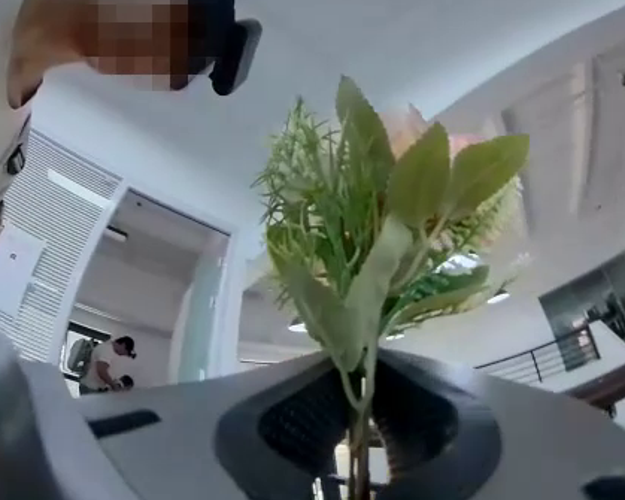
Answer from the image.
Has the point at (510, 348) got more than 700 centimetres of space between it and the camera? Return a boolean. false
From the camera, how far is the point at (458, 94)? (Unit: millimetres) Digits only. 719
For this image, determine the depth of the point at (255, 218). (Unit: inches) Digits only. 82.0
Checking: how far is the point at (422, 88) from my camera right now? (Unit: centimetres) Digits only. 92.8
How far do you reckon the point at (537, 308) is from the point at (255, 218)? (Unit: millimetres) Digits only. 5644
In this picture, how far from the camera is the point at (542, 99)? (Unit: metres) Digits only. 1.491
